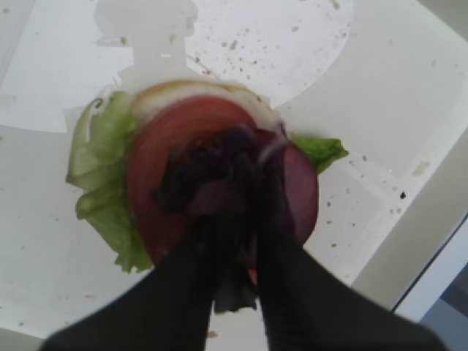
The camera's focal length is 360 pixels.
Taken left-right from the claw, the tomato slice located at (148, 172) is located 32 mm left.
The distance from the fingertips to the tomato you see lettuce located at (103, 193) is 56 mm.
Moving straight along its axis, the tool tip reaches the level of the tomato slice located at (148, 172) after 18 mm.
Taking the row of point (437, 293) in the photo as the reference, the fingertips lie above it.
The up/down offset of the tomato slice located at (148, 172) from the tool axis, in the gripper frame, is 18 mm up.
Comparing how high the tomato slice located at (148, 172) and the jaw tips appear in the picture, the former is higher.
